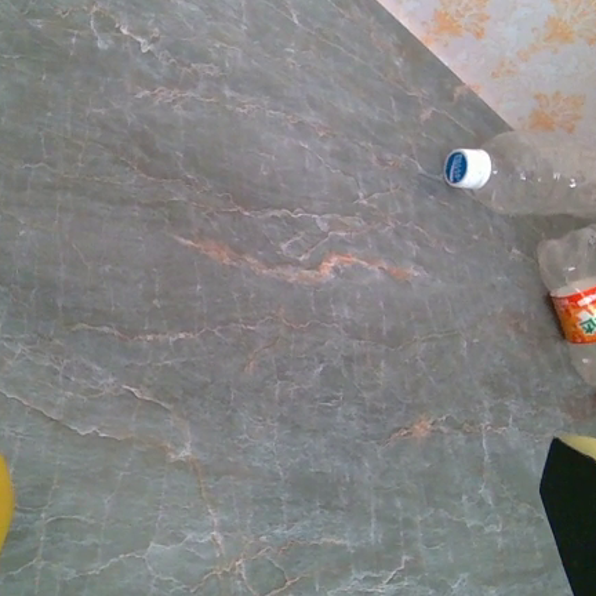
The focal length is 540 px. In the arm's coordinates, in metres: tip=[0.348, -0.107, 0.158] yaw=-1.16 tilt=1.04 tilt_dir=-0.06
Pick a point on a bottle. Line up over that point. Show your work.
Bottle: at (580, 264)
Spot straight below the gripper: (43, 490)
Error right in the picture: about 0.366 m
Error up in the picture: about 0.167 m
Picture right, in the arm's axes = (cos(yaw), sin(yaw)) = (cos(-1.16), sin(-1.16)) = (0.399, -0.917)
Picture up, in the arm's axes = (-sin(yaw), cos(yaw)) = (0.917, 0.399)
Move = error right * picture right + error up * picture up = 0.366 * (0.399, -0.917) + 0.167 * (0.917, 0.399) = (0.299, -0.269) m
Goal = tip + move = (0.348, -0.107) + (0.299, -0.269) = (0.647, -0.376) m
Length of the move = sqrt(0.299^2 + (-0.269)^2) = 0.402 m
Lined up before moving (within 0.02 m)? 0.402 >= 0.02, so no
